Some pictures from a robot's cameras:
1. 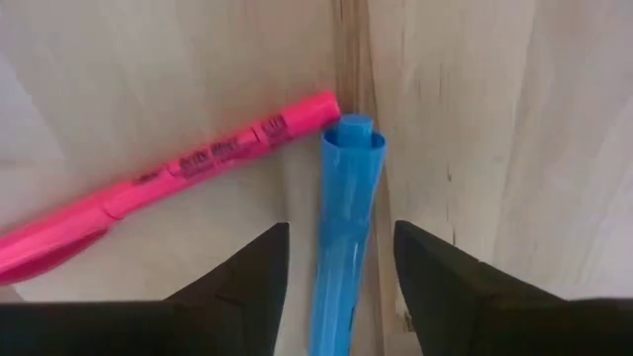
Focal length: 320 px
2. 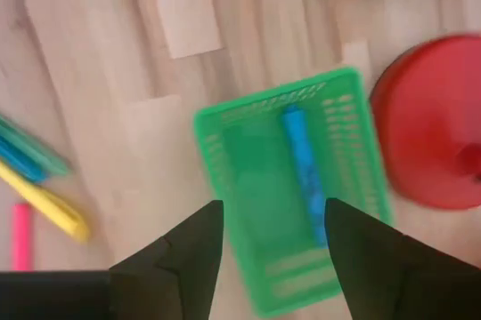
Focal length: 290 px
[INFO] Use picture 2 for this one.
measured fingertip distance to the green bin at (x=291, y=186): 5.6 in.
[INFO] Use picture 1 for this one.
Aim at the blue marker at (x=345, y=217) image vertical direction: Up.
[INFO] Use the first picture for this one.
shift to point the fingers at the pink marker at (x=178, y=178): 2.0 in to the left / 0.9 in up.
